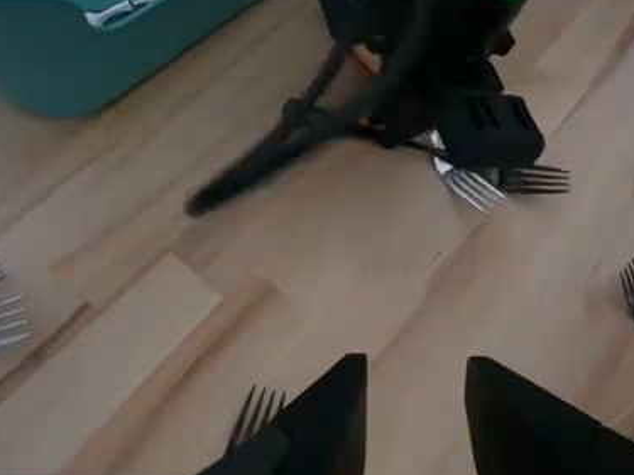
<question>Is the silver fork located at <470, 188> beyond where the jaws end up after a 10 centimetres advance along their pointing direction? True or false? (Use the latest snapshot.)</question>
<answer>true</answer>
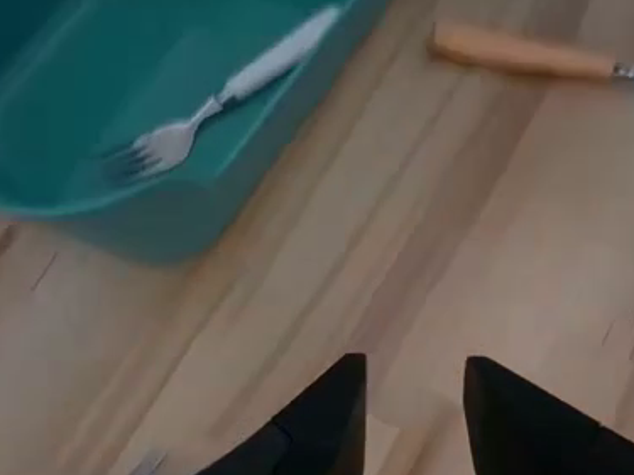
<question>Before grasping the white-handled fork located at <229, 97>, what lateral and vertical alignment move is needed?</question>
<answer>left by 9.2 centimetres, up by 5.3 centimetres</answer>
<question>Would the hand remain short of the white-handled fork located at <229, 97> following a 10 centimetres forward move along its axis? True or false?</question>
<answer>true</answer>
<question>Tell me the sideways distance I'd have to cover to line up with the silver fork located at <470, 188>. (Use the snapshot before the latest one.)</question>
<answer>right by 5.7 centimetres</answer>
